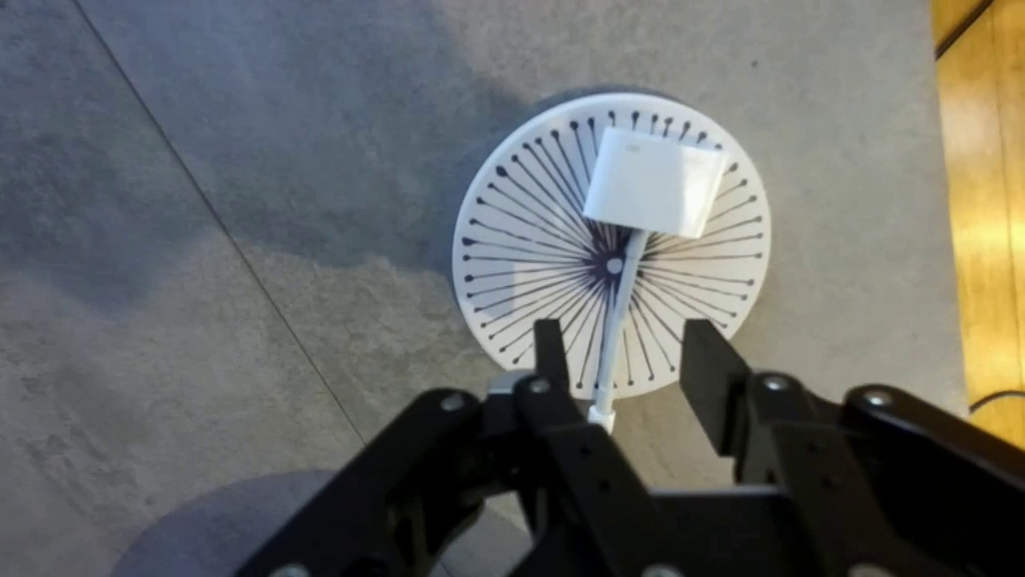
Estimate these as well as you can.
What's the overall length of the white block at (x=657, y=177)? 37 millimeters
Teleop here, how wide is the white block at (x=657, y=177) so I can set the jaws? 26 millimeters
